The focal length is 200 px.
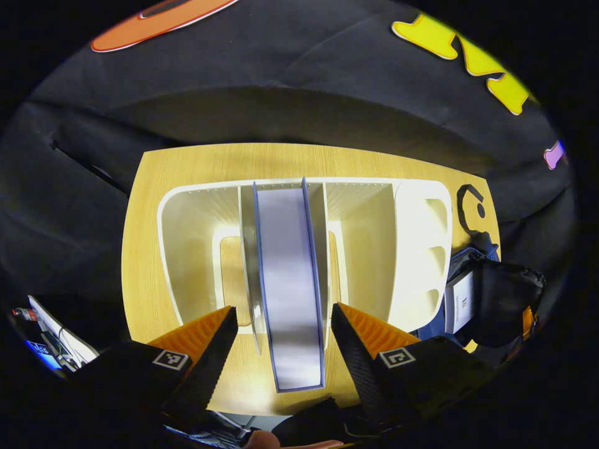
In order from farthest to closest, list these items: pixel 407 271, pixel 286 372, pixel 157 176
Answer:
pixel 157 176
pixel 407 271
pixel 286 372

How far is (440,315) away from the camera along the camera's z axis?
12.76 inches

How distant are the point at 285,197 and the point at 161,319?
0.369m

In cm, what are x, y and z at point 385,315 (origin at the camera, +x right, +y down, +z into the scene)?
(10.2, 11.9, 19.3)

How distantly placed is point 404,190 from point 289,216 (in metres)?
0.146

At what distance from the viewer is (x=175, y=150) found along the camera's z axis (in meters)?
0.339

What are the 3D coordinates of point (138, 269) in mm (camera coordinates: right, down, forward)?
(-311, 100, 283)

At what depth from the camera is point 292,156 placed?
0.372 meters

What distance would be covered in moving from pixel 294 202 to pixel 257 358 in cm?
33.8

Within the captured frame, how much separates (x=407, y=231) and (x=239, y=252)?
0.826 feet

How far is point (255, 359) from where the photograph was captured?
0.900 ft

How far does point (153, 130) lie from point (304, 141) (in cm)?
32.0

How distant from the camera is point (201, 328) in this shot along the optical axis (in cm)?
9.5

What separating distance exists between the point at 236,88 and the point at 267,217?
246 mm

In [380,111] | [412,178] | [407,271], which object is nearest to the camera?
[407,271]

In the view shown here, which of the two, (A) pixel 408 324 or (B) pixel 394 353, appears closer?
(B) pixel 394 353

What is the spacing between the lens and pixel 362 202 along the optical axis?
245 mm

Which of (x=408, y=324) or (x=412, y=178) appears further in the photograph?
(x=412, y=178)

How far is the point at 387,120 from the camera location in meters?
0.283

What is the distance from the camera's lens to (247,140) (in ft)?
1.181

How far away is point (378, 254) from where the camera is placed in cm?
22.6

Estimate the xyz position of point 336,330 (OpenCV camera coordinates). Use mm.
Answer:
(29, 88, 125)

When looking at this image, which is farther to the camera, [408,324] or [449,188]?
[449,188]
